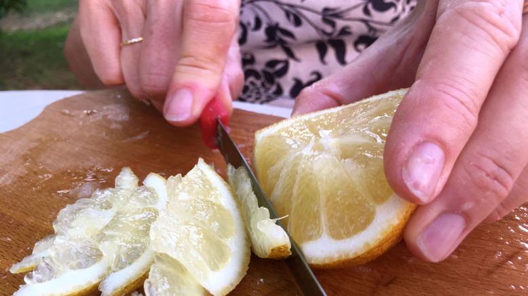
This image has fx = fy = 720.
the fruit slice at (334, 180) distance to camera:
0.192 m.
